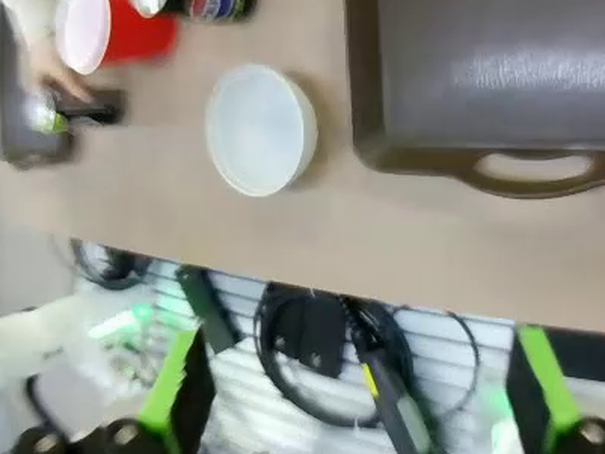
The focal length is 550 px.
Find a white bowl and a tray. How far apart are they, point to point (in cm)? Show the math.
White bowl: pixel (260, 116), depth ≈ 49.0 cm
Tray: pixel (534, 6), depth ≈ 36.8 cm
Offset in the image plane ≈ 22.7 cm
Depth offset = 49.0 - 36.8 = 12.2 cm
Total distance = √(offset in the image plane² + depth offset²) = √(22.7² + 12.2²) = 25.8 cm
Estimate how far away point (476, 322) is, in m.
0.582
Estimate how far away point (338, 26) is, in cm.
46.2
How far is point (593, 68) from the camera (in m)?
0.351
